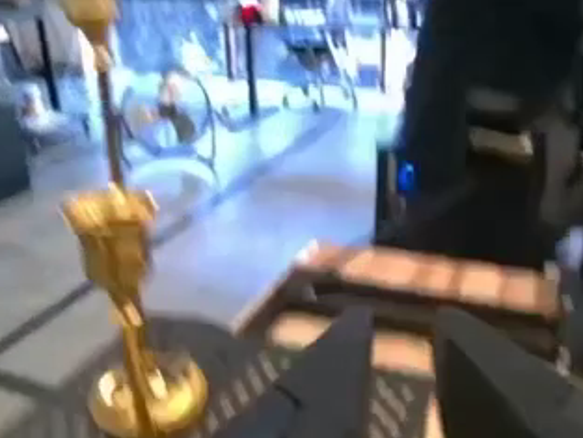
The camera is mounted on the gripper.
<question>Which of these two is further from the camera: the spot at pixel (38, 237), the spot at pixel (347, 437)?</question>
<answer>spot at pixel (38, 237)</answer>
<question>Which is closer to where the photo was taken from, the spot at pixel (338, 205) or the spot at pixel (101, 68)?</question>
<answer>spot at pixel (101, 68)</answer>
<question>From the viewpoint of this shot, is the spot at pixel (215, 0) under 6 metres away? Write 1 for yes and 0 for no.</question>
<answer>1</answer>
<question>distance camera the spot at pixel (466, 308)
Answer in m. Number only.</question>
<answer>0.68</answer>
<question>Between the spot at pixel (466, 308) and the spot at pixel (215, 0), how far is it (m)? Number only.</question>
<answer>4.43</answer>
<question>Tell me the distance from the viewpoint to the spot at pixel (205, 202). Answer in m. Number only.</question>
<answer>3.43</answer>
